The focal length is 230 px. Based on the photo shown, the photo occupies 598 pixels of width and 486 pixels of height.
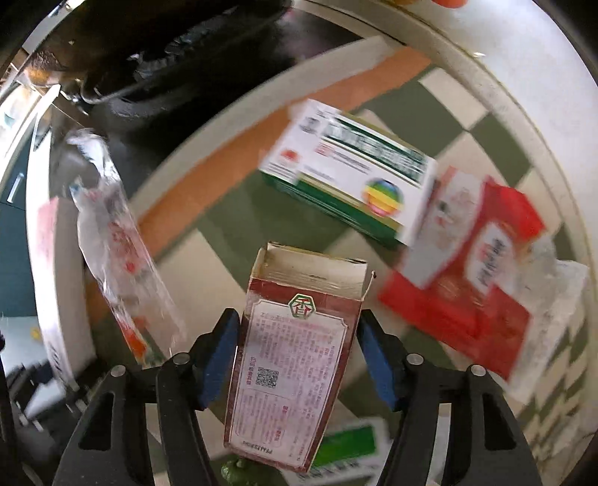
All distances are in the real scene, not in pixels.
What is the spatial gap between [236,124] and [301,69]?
83mm

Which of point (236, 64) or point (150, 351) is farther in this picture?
point (236, 64)

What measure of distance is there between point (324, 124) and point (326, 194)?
52mm

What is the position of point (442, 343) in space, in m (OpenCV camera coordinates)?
(0.108, 0.069, 0.136)

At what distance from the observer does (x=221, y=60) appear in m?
0.136

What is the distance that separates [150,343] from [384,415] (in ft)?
0.580

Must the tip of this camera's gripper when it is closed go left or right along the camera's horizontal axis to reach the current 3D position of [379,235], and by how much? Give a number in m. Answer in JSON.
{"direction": "right", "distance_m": 0.049}

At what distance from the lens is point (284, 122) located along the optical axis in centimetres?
15.0

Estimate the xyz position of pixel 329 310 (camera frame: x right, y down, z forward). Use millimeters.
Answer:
(14, 27, 101)

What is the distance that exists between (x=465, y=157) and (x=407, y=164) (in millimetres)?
81

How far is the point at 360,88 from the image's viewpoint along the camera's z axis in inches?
6.13

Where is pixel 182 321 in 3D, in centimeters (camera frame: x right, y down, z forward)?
(-7.7, 4.8, 13.5)

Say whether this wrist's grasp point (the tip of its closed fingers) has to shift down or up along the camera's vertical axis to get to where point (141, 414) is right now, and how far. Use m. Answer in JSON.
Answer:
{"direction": "down", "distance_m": 0.025}

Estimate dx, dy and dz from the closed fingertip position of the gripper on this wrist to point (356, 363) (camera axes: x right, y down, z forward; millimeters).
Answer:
(38, 39, 8)

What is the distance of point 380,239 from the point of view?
0.453ft

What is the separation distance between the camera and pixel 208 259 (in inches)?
5.54

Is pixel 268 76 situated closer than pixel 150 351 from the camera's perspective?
No

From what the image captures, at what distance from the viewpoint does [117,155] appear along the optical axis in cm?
15.2

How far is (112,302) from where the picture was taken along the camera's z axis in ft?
0.396

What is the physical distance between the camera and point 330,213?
0.468 feet

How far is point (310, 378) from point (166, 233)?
0.129m

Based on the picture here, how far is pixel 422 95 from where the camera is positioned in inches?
6.14

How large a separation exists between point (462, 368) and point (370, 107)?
0.228 meters

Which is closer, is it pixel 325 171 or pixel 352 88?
pixel 325 171

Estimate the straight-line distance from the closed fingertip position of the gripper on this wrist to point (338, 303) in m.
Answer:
0.035
